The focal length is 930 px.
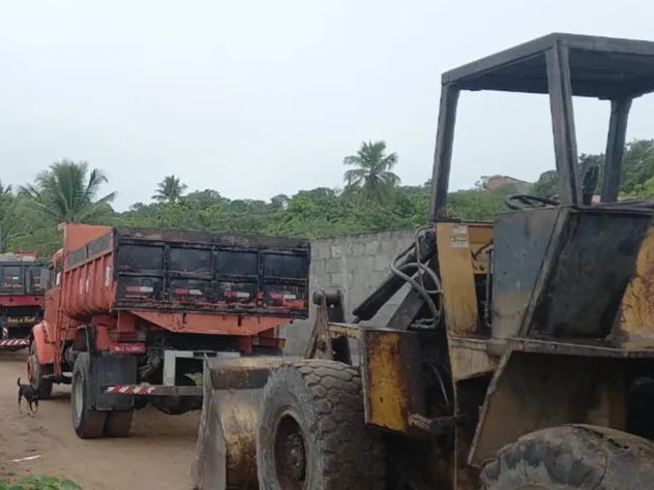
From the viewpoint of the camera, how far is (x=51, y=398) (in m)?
14.5

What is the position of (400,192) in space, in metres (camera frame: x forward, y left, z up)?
(31.71, -2.48, 1.76)

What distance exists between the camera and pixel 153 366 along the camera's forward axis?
10446 millimetres

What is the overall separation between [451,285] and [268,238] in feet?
19.7

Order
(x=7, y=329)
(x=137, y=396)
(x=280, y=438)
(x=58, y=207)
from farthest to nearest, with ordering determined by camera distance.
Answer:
(x=58, y=207), (x=7, y=329), (x=137, y=396), (x=280, y=438)

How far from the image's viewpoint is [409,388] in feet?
17.1

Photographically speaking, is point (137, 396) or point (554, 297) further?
point (137, 396)

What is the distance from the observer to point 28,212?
4241 centimetres

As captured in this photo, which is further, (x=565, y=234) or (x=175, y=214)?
(x=175, y=214)

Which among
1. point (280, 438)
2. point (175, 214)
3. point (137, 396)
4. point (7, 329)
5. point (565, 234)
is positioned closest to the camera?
point (565, 234)

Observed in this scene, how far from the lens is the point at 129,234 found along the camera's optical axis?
1000cm

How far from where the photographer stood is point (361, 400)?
18.4 ft

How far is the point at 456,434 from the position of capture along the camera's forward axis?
481 cm

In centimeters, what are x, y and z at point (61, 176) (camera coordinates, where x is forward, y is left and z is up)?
(4050, 1167, 303)

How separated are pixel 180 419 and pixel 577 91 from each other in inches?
347

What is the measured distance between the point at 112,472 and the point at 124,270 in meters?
2.35

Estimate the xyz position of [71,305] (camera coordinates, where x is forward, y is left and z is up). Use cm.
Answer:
(1184, 329, -78)

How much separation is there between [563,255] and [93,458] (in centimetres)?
669

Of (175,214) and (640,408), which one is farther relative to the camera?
(175,214)

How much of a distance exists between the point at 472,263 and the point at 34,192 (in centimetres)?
3922

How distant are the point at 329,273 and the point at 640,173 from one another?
32.5 feet

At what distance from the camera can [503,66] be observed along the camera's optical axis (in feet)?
14.9

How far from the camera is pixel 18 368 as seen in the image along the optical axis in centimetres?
1945
